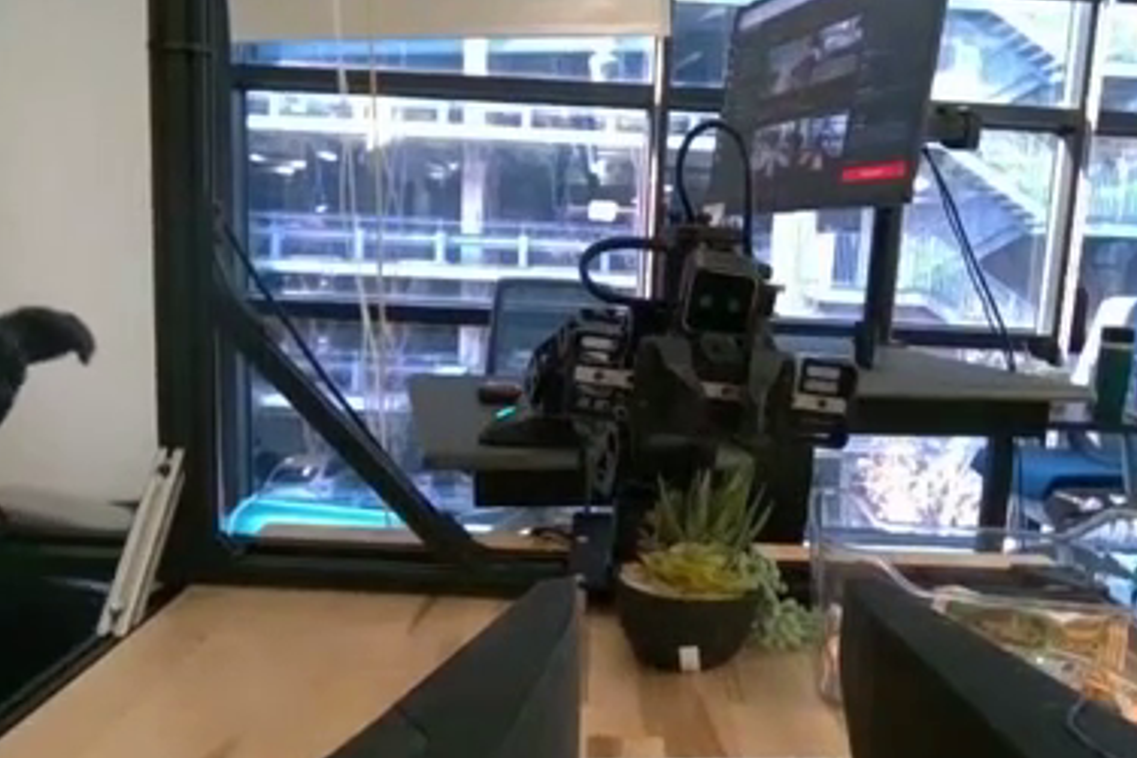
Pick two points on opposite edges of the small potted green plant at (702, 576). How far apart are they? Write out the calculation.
Real size ≈ 12.2 cm
Opposite edges: (673, 489), (730, 658)
Size in pixels = √((730 − 673)² + (658 − 489)²) = 178 px
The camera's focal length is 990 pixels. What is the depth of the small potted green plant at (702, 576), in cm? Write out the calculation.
Distance from the camera = focal length × real size / size in pixels = 990 × 12.2 / 178 = 67.9 cm
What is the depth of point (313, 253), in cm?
326.4
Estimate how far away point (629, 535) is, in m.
0.744
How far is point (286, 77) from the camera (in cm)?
314.4
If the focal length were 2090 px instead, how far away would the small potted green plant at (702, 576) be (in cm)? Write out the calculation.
Distance from the camera = focal length × real size / size in pixels = 2090 × 12.2 / 178 = 143.2 cm
